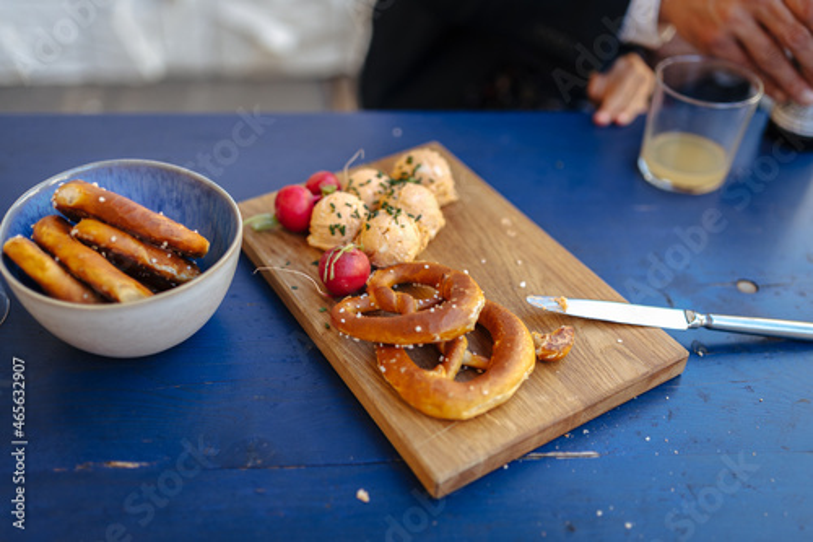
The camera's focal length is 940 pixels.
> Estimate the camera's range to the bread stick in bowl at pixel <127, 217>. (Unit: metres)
0.533m.
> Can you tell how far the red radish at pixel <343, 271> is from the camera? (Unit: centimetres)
58.6cm.
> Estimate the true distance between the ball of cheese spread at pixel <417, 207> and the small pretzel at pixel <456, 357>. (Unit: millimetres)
144mm.
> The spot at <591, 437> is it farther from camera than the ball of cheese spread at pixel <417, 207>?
No.
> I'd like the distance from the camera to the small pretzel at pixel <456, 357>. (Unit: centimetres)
53.9cm.
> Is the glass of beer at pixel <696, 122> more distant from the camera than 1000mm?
No.
